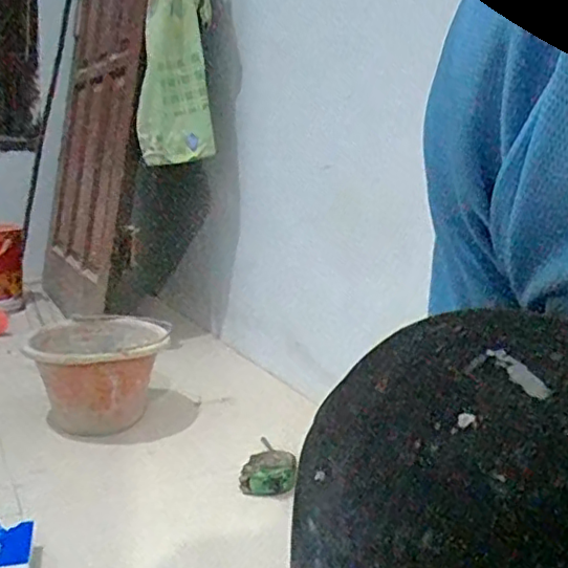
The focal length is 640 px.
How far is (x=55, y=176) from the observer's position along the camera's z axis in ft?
6.959

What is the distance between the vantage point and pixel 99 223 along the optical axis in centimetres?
164.3

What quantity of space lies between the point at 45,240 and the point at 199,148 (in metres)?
0.861

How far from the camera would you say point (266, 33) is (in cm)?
140.1

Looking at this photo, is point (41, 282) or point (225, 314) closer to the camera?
point (225, 314)

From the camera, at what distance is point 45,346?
1175mm

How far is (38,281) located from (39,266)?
0.180ft

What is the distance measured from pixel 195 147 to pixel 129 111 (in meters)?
0.190

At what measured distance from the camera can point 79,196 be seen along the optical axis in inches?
78.56

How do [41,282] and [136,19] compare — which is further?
[41,282]

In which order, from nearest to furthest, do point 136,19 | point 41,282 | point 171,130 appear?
point 171,130 → point 136,19 → point 41,282

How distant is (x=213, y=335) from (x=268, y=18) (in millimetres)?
787

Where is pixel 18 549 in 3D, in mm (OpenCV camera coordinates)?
(-321, 321, 769)

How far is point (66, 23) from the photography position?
1.882 metres

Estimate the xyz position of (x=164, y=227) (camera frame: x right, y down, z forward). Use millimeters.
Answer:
(-287, -134, 1515)

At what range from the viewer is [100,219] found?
64.06 inches

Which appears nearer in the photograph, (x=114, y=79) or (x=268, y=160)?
(x=268, y=160)

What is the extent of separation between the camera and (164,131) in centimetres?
141.3

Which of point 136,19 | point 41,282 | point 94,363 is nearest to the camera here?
point 94,363

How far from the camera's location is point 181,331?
1622 mm

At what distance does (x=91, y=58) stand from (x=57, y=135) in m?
0.403

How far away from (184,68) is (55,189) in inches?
36.49

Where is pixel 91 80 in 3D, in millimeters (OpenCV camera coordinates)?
(-537, -569, 1748)
